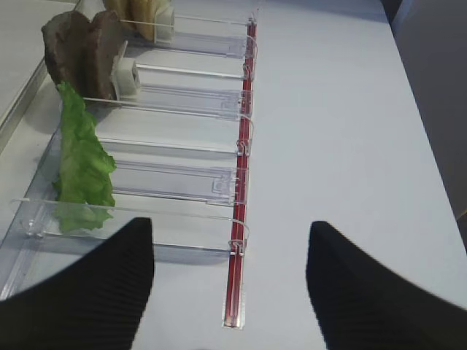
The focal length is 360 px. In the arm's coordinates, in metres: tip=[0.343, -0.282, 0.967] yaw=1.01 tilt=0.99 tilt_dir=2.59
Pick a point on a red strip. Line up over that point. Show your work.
Red strip: pixel (245, 167)
Spot straight below the gripper: (234, 332)
Gap right in the picture ≈ 0.011 m
Gap up in the picture ≈ 0.148 m
Picture right, in the arm's axes = (cos(yaw), sin(yaw)) = (cos(1.01), sin(1.01)) = (0.532, 0.847)
Picture up, in the arm's axes = (-sin(yaw), cos(yaw)) = (-0.847, 0.532)
Move = gap right · picture right + gap up · picture up = 0.011 · (0.532, 0.847) + 0.148 · (-0.847, 0.532) = (-0.120, 0.088) m
New position = tip + move = (0.343, -0.282) + (-0.120, 0.088) = (0.223, -0.194) m
Distance to move = √((-0.120)² + 0.088²) = 0.149 m
Already lined up (within 0.02 m)? 0.149 ≥ 0.02, so no
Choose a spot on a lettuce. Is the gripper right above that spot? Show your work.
Lettuce: pixel (81, 160)
Spot straight below the gripper: (234, 332)
Gap right in the picture ≈ -0.111 m
Gap up in the picture ≈ 0.102 m
Picture right, in the arm's axes = (cos(yaw), sin(yaw)) = (cos(1.01), sin(1.01)) = (0.532, 0.847)
Picture up, in the arm's axes = (-sin(yaw), cos(yaw)) = (-0.847, 0.532)
Move = gap right · picture right + gap up · picture up = -0.111 · (0.532, 0.847) + 0.102 · (-0.847, 0.532) = (-0.145, -0.040) m
New position = tip + move = (0.343, -0.282) + (-0.145, -0.040) = (0.198, -0.322) m
Distance to move = √((-0.145)² + (-0.040)²) = 0.150 m
Lined up (within 0.02 m)? 0.150 ≥ 0.02, so no
